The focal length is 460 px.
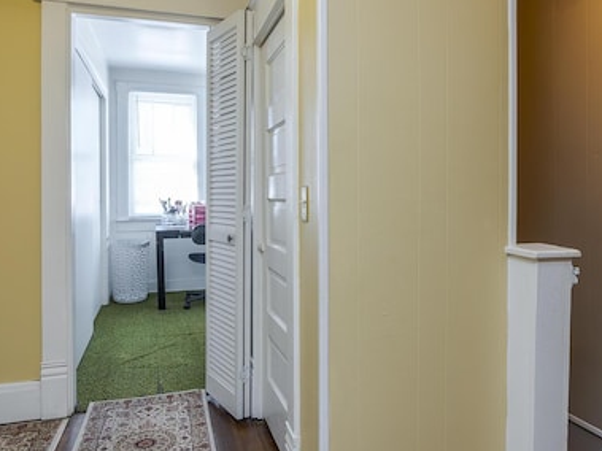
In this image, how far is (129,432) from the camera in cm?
232

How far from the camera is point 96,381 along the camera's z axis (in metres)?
2.93

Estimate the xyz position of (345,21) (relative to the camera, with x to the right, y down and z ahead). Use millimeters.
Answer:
(139, -632, 1369)

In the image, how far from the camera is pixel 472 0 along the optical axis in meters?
1.49

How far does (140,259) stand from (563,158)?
413cm

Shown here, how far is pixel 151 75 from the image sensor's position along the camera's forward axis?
5.21 meters

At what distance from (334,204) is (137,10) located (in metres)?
1.80

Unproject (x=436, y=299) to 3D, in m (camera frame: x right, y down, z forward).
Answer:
(0.45, 0.24, 1.52)

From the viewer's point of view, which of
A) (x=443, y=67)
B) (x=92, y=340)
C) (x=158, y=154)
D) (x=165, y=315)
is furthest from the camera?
(x=158, y=154)

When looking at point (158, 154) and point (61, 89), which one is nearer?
point (61, 89)

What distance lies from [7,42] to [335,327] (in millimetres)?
2209

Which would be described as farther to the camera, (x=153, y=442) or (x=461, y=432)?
(x=153, y=442)

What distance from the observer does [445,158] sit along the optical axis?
150 centimetres

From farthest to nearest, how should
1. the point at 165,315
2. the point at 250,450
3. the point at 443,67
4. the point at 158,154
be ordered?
the point at 158,154 → the point at 165,315 → the point at 250,450 → the point at 443,67

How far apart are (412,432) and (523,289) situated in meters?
0.60

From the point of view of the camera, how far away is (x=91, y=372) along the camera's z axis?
3081mm

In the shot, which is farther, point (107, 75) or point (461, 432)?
point (107, 75)

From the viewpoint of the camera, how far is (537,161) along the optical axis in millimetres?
2787

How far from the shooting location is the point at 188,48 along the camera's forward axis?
4.39 meters

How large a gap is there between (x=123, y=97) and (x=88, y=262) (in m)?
2.35

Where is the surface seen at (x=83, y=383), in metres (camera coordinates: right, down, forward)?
(-1.32, 0.95, 2.91)

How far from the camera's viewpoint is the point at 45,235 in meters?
2.41

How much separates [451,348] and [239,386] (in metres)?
1.28
